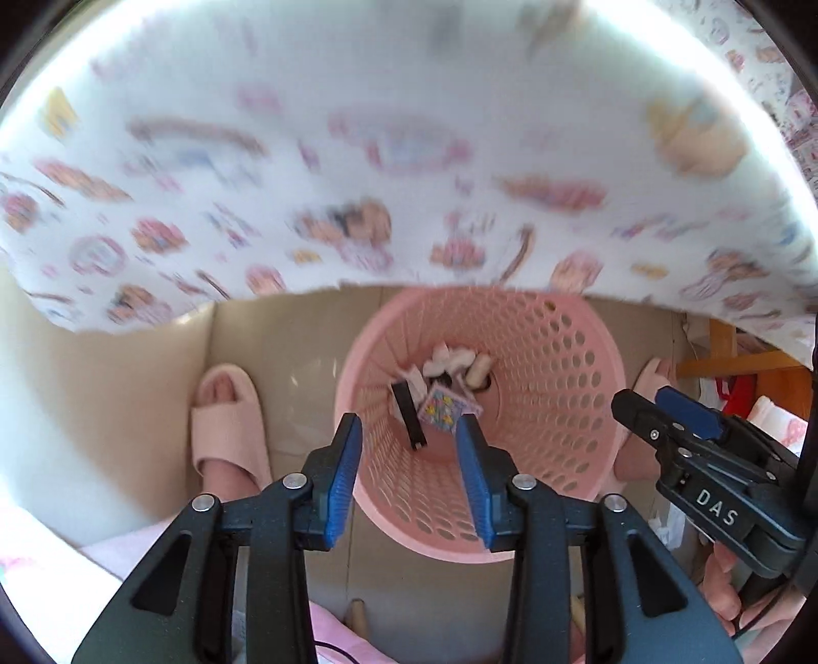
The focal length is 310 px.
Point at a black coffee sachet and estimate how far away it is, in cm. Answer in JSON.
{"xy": [409, 416], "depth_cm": 41.0}
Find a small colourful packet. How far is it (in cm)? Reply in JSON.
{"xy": [448, 408], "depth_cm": 39.5}
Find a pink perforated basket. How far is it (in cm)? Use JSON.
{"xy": [562, 408], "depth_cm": 30.2}
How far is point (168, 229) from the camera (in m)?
0.105
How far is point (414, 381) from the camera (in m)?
0.411
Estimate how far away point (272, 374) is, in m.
0.411
